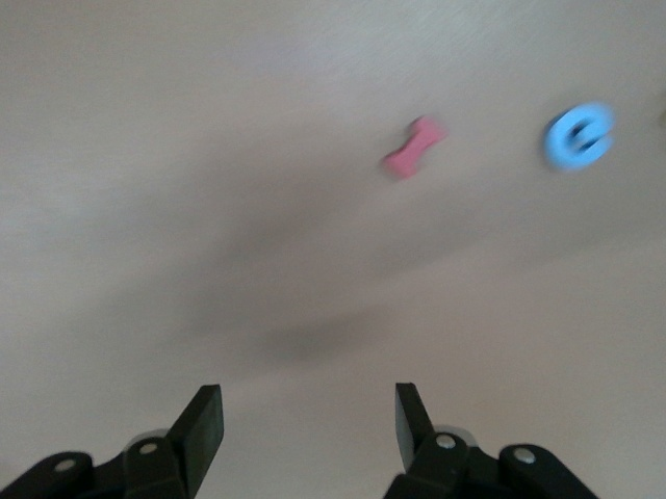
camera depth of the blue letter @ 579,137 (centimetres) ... 22.2
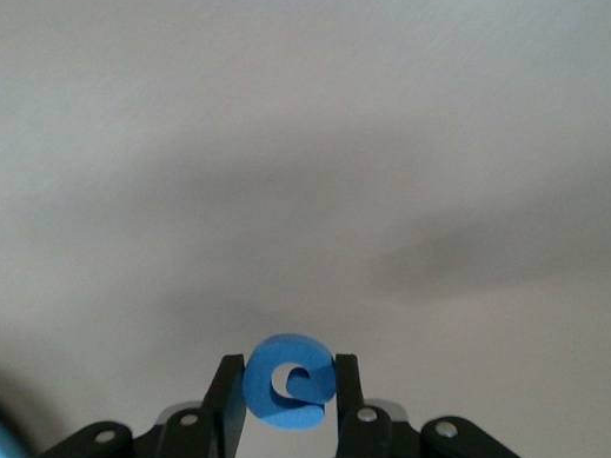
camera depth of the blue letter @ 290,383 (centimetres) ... 14.7
